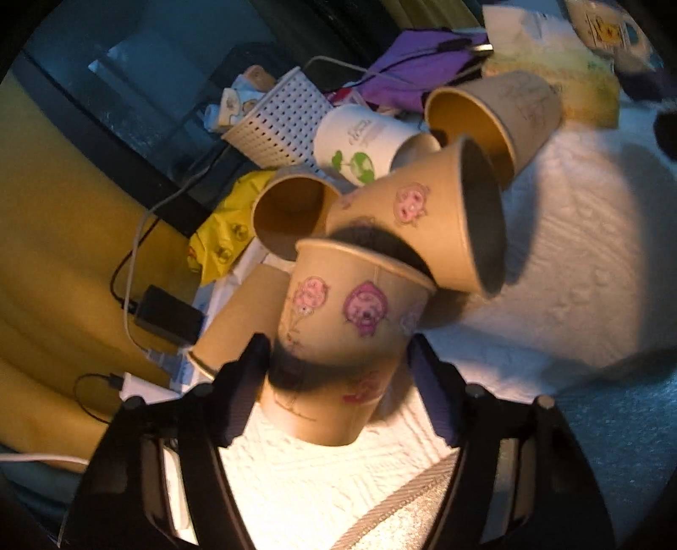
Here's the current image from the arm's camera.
How far away does the spot at (132,350) sit from the point where this was shot?
Looks like 7.8in.
What's the camera's distance to the spot at (276,434)?
Somewhere near 5.9in.
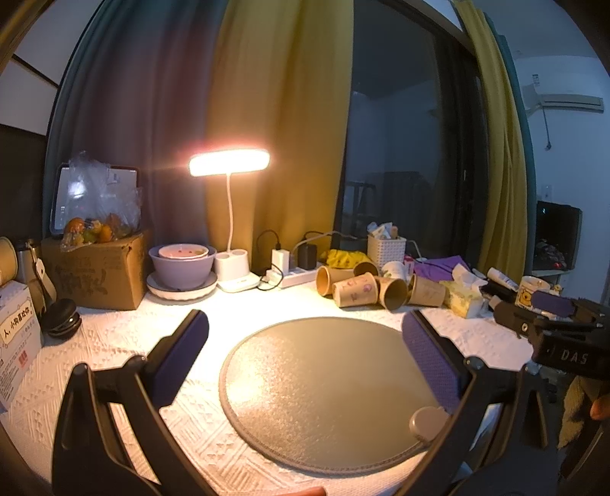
How far away does the spot at (248,165) sit from the point where this was shot?
Looks like 16.8in.
What's the camera's distance to the spot at (300,93)?
Somewhere near 20.8in.
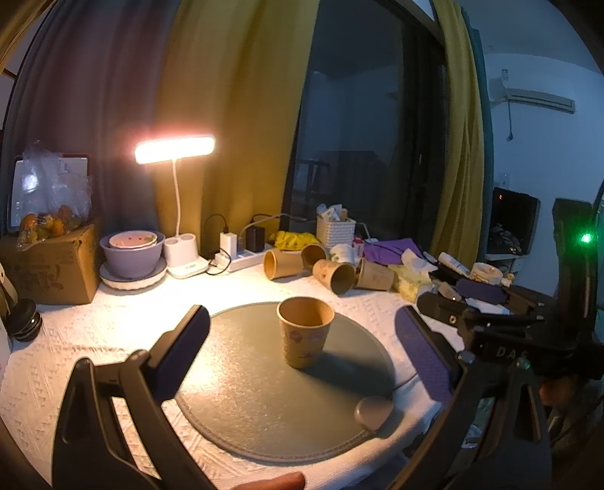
How far away does the spot at (433,209) sit from the point where this was shot?
Looks like 43.0in.
What's the camera's distance to the spot at (135,328)?
Somewhere near 11.3in.
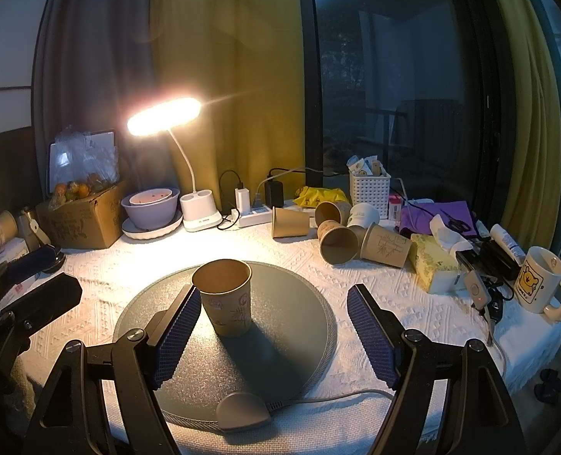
How far away does the spot at (206,106) sit from the point where this was shot?
Looks like 19.7in.
What's the camera's distance to the spot at (338,263)?
Somewhere near 16.5in.
